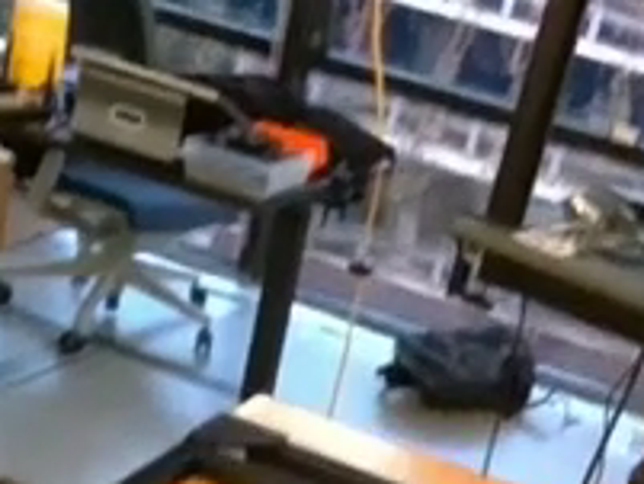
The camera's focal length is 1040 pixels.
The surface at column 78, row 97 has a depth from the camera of 222 centimeters.
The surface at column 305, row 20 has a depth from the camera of 374 centimeters.
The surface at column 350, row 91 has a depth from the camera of 375 centimeters.
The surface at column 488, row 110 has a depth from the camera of 357 centimeters.
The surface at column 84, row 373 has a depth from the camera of 307 centimeters.
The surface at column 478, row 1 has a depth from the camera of 354 centimeters.
